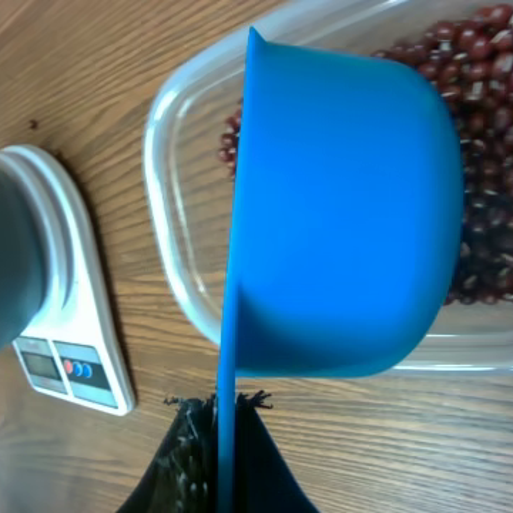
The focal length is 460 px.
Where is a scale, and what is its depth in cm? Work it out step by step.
Position in the image: (69, 351)
Endpoints: (18, 146), (82, 406)
Span in the image = sqrt((82 - 18)^2 + (406 - 146)^2) = 268 px
Real span: about 21.9 cm
Depth = focal length * real span / span in the image = 460 * 21.9 / 268 = 37.6 cm
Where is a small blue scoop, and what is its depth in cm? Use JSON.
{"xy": [344, 237], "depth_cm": 9.9}
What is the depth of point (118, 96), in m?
0.30
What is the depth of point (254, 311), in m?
0.10
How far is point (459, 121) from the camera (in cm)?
14.5
